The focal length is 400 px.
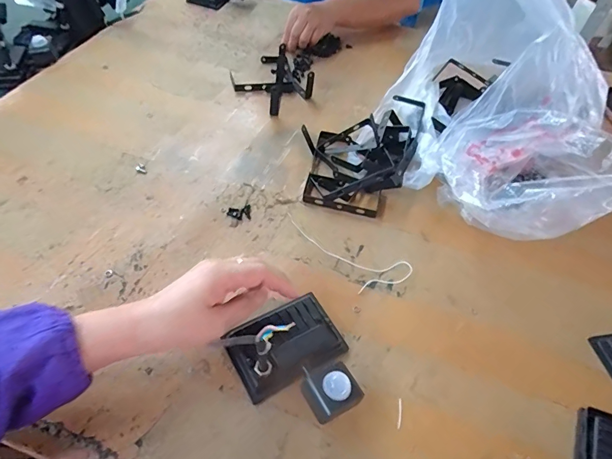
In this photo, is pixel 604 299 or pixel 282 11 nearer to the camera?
pixel 604 299

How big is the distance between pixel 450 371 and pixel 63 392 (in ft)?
1.133

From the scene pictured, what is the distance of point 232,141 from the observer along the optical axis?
0.604 m

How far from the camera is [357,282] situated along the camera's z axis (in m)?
0.470

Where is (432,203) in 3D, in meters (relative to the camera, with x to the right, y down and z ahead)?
(0.176, -0.036, 0.557)

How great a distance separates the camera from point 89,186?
53.0 cm

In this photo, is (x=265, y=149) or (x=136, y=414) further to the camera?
(x=265, y=149)

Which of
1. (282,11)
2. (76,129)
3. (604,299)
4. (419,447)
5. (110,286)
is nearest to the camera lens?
(419,447)

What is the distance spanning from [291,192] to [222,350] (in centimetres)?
23.6

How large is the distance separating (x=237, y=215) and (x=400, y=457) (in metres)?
0.323

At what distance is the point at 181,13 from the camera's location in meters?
0.866

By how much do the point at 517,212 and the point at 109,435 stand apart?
451 mm

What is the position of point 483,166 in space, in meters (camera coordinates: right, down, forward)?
(0.240, -0.086, 0.544)

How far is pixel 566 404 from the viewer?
1.321 feet

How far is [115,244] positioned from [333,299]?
0.875ft

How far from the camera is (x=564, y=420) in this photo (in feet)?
1.272

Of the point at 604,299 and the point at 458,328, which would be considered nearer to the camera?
the point at 458,328

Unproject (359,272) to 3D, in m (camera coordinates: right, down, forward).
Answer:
(0.064, 0.052, 0.478)

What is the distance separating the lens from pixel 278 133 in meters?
0.635

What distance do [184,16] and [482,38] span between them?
0.602 meters

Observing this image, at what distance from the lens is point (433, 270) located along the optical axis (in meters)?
0.485

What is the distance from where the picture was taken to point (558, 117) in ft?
1.442

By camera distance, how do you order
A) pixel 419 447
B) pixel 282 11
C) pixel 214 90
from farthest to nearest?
pixel 282 11 > pixel 214 90 > pixel 419 447
